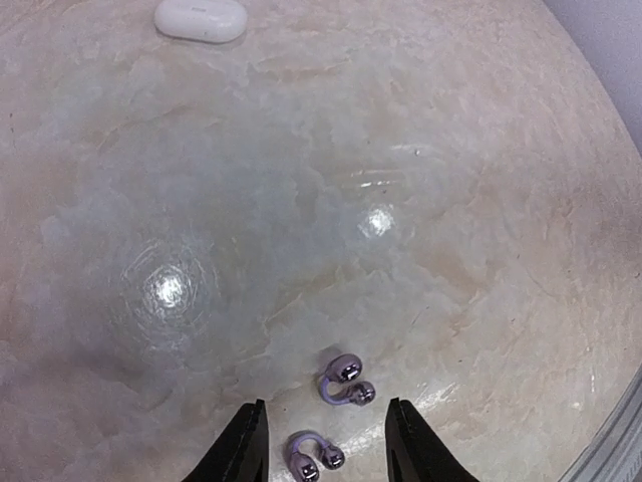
- Which would the camera see as farther away: the spot at x=420, y=298 or the spot at x=70, y=170?
- The spot at x=420, y=298
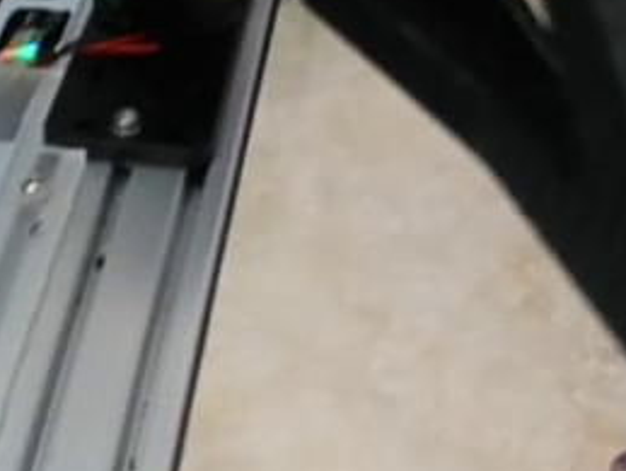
- Which would the camera see as farther away: the spot at x=47, y=54 or the spot at x=532, y=358?
- The spot at x=47, y=54
